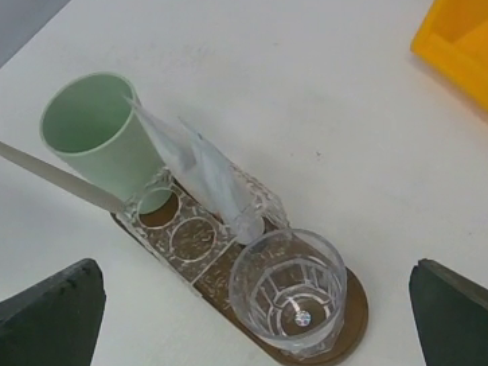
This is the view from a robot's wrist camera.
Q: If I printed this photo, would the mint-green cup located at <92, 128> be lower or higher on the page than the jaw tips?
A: The mint-green cup located at <92, 128> is higher in the photo.
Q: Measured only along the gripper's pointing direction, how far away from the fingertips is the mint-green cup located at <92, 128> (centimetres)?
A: 29.1 centimetres along the approach axis.
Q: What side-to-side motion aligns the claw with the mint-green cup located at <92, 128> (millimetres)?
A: I'd say 161 millimetres left.
